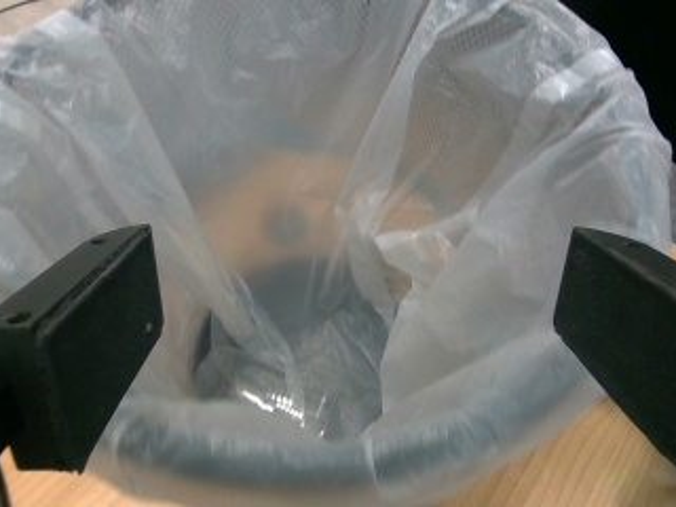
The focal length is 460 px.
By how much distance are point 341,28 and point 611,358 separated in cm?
21.2

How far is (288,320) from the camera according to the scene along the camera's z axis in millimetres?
383

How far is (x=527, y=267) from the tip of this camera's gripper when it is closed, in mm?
99

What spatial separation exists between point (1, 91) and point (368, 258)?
0.231m

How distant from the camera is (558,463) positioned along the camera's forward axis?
0.354 m

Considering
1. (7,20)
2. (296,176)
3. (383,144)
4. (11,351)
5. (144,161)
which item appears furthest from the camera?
(7,20)

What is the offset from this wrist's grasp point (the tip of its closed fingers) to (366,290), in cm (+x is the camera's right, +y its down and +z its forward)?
(1.5, 2.2, 25.2)

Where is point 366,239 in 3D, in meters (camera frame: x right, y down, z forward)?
(0.020, -0.009, 0.318)

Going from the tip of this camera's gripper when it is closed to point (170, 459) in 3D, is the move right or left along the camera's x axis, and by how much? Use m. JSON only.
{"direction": "left", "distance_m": 0.044}

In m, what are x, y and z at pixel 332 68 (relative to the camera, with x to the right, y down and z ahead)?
(-0.003, -0.102, 0.253)

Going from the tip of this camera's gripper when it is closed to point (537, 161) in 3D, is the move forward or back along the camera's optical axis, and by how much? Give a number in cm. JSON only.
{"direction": "forward", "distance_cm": 7.1}

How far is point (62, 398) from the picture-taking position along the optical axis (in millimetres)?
66

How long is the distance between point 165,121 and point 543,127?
0.182 meters

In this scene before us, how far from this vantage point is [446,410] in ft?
0.364

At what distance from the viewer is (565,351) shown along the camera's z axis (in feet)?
0.377

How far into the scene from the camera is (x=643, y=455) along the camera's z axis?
14.24 inches

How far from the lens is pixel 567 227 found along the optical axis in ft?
0.561

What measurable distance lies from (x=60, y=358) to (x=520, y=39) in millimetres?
205

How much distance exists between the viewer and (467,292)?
21.3cm

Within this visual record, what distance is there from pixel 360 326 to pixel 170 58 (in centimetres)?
24.2

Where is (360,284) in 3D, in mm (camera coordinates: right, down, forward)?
(17, 24, 365)

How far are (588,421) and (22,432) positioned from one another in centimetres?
41.0

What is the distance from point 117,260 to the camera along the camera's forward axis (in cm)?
8.2

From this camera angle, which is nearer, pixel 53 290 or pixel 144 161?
pixel 53 290

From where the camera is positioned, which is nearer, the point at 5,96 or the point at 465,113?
the point at 5,96

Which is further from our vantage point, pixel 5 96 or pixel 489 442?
pixel 5 96

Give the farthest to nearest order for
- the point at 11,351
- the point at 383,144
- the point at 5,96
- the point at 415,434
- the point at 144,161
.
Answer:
1. the point at 383,144
2. the point at 144,161
3. the point at 5,96
4. the point at 415,434
5. the point at 11,351
